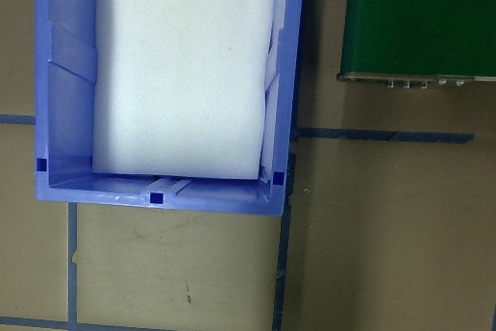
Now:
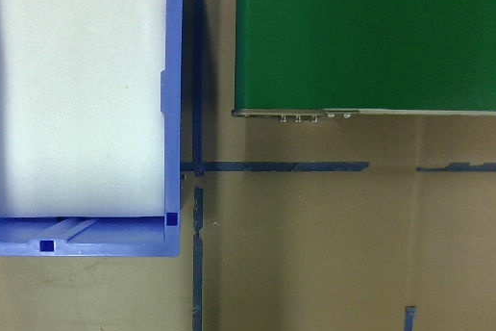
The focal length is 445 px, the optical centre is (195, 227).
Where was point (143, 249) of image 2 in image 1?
[248, 206]
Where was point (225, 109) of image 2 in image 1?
[326, 73]
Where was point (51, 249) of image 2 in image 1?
[160, 202]
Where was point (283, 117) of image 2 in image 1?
[390, 83]
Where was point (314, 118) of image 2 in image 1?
[425, 84]
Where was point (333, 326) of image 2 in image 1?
[419, 301]
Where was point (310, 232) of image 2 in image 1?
[404, 204]
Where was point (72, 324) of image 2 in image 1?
[159, 279]
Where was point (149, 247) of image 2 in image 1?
[253, 205]
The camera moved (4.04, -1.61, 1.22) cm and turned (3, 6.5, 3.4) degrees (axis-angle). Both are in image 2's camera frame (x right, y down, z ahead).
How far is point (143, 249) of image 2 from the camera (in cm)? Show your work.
In image 1: (248, 206)
Lens distortion: small
Corrected for the turn = (248, 206) rotated by (-3, -6.5, -3.4) degrees = (197, 228)
Parallax in x = 197 - 143 = 54 px
Pixels from centre = 197 - 195 = 2 px
Depth = (focal length * move right - pixels from centre * move ahead) / parallax = (445 * 4.04 - 2 * 1.22) / 54 = (1797.8 - 2.44) / 54 = 1795.36 / 54 = 33.2 cm
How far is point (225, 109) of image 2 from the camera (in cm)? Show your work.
In image 1: (326, 73)
Lens distortion: small
Corrected for the turn = (326, 73) rotated by (-3, -6.5, -3.4) degrees = (263, 96)
Parallax in x = 263 - 225 = 38 px
Pixels from centre = 263 - 195 = 68 px
Depth = (focal length * move right - pixels from centre * move ahead) / parallax = (445 * 4.04 - 68 * 1.22) / 38 = (1797.8 - 82.96) / 38 = 1714.84 / 38 = 45.1 cm
